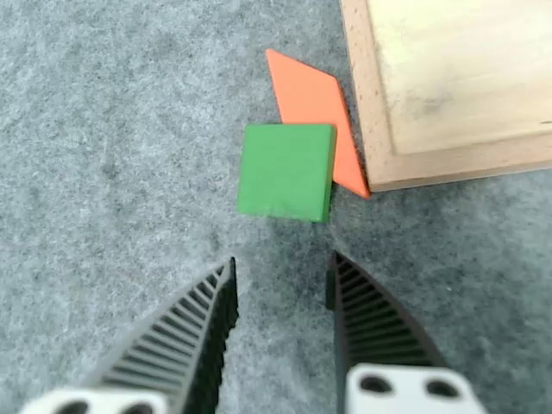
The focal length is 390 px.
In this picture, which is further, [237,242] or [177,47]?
[177,47]

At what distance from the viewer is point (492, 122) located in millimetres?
136

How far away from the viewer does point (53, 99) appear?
18.8 cm

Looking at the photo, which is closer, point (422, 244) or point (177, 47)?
point (422, 244)

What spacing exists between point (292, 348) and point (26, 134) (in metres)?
0.159

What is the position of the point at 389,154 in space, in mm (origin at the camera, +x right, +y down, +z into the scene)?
(42, -20, 142)

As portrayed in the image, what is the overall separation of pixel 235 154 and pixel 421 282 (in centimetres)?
8.6

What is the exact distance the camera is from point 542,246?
12.8cm

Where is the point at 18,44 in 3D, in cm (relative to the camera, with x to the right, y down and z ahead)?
(-13.1, -8.5, 20.1)

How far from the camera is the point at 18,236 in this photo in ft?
0.577

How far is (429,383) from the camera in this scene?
2.92 inches

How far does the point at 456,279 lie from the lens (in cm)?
13.2

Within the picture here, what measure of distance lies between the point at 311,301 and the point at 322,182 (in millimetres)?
43

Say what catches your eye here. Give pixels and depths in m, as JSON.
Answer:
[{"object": "green square", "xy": [286, 172], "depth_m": 0.143}]

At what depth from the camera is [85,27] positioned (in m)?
0.194

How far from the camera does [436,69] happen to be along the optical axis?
0.145 m

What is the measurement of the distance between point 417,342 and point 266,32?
14.0cm
